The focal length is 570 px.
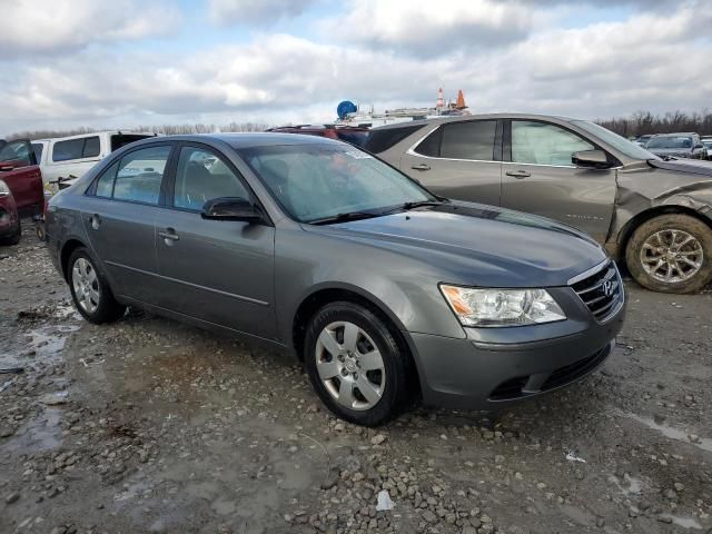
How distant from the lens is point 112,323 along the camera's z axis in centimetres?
481

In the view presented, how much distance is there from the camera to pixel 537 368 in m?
2.62

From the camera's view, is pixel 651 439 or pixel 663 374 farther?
pixel 663 374

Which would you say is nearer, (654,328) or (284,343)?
(284,343)

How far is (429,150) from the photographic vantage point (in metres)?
6.43

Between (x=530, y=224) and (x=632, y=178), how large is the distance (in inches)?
101

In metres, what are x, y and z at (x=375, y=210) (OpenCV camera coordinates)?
(0.12, -0.35, 3.55)

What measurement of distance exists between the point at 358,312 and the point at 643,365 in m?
2.16

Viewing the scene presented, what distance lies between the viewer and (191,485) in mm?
2596

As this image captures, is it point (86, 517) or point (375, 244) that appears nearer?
point (86, 517)

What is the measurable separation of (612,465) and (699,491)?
1.16 ft

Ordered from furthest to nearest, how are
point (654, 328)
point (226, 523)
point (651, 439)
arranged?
1. point (654, 328)
2. point (651, 439)
3. point (226, 523)

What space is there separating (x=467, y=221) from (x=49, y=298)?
14.6ft

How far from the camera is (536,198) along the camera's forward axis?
5.80 m

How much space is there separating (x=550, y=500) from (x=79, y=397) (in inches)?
108

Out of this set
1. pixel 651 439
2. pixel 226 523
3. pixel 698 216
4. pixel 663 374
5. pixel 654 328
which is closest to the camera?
pixel 226 523

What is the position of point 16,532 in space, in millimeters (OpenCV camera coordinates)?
(-1379, 1077, 2318)

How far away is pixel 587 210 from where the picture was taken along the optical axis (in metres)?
5.59

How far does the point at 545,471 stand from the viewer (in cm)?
266

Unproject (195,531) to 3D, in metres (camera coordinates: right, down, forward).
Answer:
(-0.65, 1.06, 2.30)

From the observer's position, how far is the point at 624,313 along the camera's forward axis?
319 cm

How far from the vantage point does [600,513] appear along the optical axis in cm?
236

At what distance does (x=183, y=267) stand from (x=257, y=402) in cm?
102
